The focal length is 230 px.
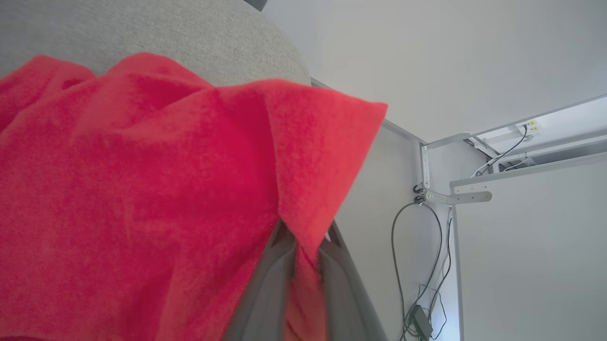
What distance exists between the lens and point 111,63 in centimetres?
17.8

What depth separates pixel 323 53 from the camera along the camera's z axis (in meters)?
0.655

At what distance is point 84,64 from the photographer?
0.166 m

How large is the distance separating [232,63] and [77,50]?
131 millimetres

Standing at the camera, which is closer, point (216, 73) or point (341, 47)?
point (216, 73)

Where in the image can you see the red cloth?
(142, 189)

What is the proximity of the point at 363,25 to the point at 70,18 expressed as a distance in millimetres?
568

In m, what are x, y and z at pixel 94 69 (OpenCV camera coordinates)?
(-0.157, -0.075, 0.170)

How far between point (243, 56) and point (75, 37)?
0.149 metres

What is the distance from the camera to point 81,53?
0.546ft

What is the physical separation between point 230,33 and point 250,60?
0.036 meters

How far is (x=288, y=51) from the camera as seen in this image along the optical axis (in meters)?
0.334

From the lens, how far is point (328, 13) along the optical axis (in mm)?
542

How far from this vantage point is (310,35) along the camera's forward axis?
60.0 centimetres

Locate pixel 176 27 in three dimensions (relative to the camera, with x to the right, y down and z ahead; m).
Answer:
(-0.123, -0.138, 0.223)

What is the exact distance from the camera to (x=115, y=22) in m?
0.188

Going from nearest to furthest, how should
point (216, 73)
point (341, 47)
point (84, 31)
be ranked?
1. point (84, 31)
2. point (216, 73)
3. point (341, 47)
